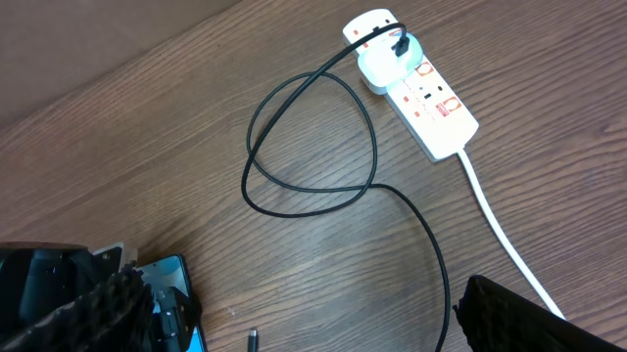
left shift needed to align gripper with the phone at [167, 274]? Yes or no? yes
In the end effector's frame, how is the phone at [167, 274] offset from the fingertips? 18.0 cm left, 20.4 cm down, 23.2 cm forward
